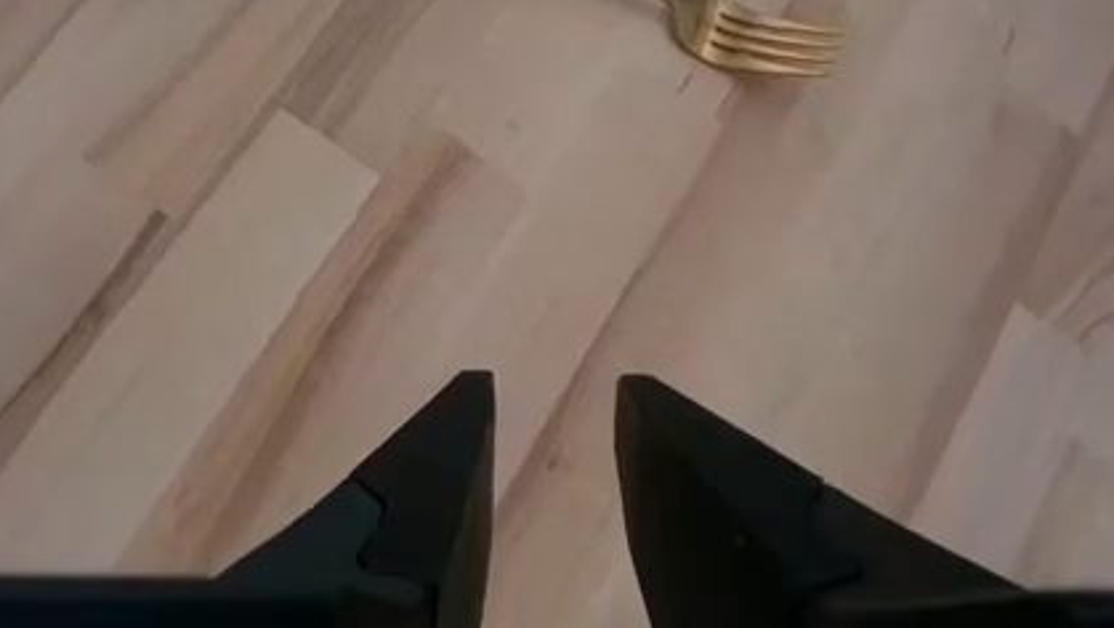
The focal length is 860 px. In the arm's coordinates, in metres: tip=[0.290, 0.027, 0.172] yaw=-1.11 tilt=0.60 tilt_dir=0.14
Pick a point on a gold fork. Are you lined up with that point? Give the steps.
Gold fork: pixel (735, 38)
Spot straight below the gripper: (403, 447)
Offset right in the image: about 0.118 m
Offset up in the image: about 0.150 m
Image right, in the arm's axes = (cos(yaw), sin(yaw)) = (cos(-1.11), sin(-1.11)) = (0.445, -0.896)
Image up, in the arm's axes = (-sin(yaw), cos(yaw)) = (0.896, 0.445)
Move = offset right * image right + offset up * image up = 0.118 * (0.445, -0.896) + 0.150 * (0.896, 0.445) = (0.187, -0.039) m
New position = tip + move = (0.290, 0.027) + (0.187, -0.039) = (0.477, -0.012) m
Length of the move = sqrt(0.187^2 + (-0.039)^2) = 0.191 m
Lined up (within 0.02 m)? 0.191 >= 0.02, so no
